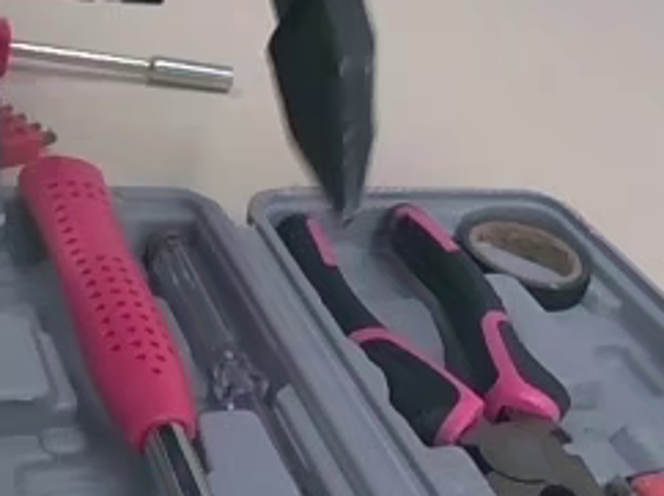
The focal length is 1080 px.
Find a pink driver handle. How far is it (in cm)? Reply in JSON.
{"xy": [141, 382], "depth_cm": 23.6}
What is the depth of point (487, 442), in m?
0.25
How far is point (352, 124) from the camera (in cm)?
24.8
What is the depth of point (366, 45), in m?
0.25
